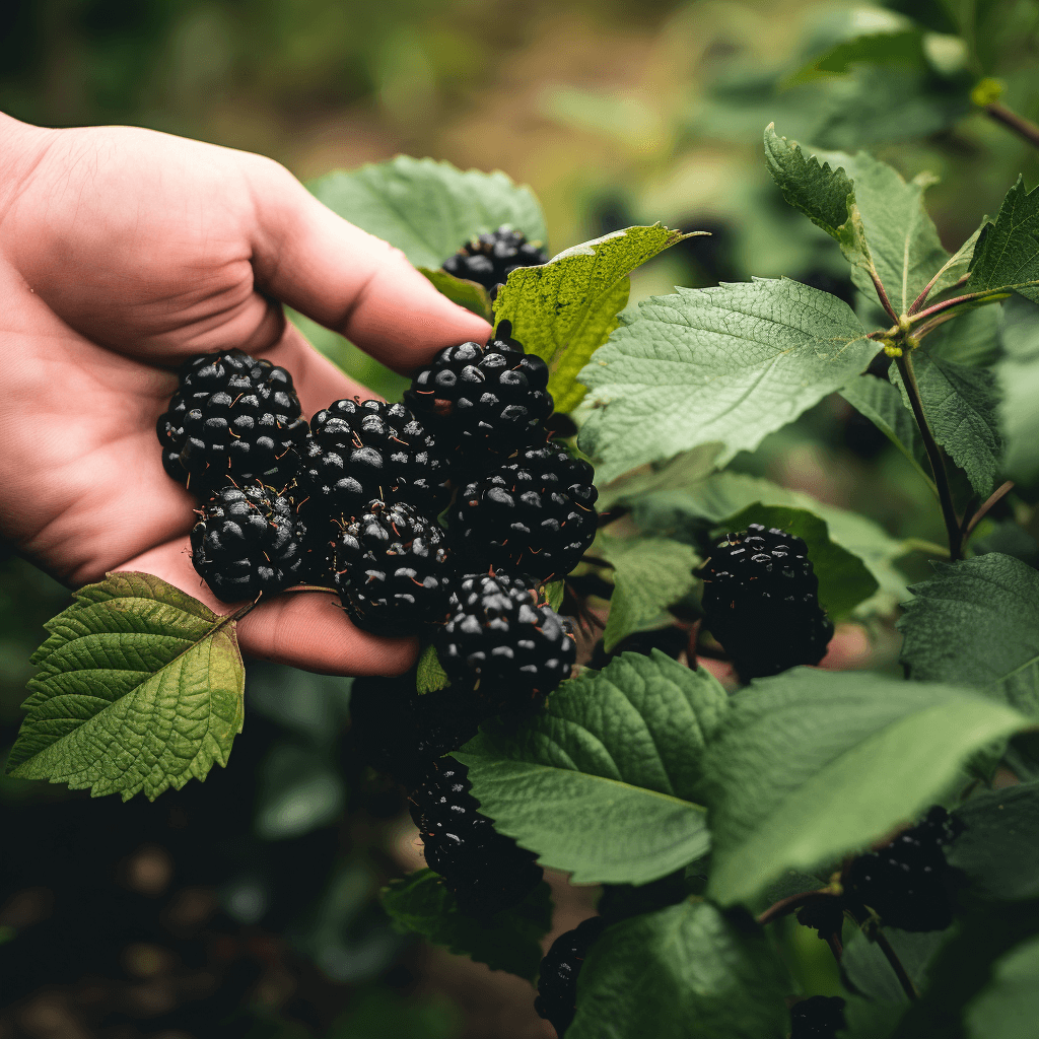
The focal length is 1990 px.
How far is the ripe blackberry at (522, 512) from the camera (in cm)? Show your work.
Edges: (448, 513), (596, 513)
Actual span ≈ 2.6 cm
Span in pixels = 596 - 448 = 148 px
Distance from the camera = focal length · actual span / span in pixels = 1990 · 2.6 / 148 = 35.0 cm
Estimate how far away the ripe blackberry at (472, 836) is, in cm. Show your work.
Edges: (426, 772), (523, 897)
Actual span ≈ 2.7 cm
Span in pixels = √((523 - 426)² + (897 - 772)²) = 158 px
Distance from the camera = focal length · actual span / span in pixels = 1990 · 2.7 / 158 = 34.0 cm
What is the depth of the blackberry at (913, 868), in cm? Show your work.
Edges: (934, 806), (934, 930)
Actual span ≈ 2.0 cm
Span in pixels = 930 - 806 = 124 px
Distance from the camera = focal length · actual span / span in pixels = 1990 · 2.0 / 124 = 32.1 cm
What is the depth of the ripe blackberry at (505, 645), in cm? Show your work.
Edges: (435, 639), (574, 640)
Actual span ≈ 2.3 cm
Span in pixels = √((574 - 435)² + (640 - 639)²) = 139 px
Distance from the camera = focal length · actual span / span in pixels = 1990 · 2.3 / 139 = 32.9 cm
